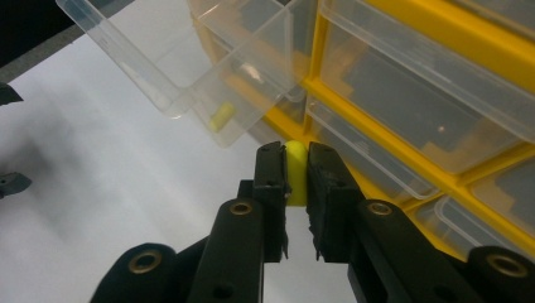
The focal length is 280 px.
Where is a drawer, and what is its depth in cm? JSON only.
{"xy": [372, 160], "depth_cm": 20.7}
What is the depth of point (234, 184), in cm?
30.7
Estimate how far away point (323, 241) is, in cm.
8.0
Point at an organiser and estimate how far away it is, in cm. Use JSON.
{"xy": [239, 53], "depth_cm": 12.8}
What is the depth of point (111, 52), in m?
0.14
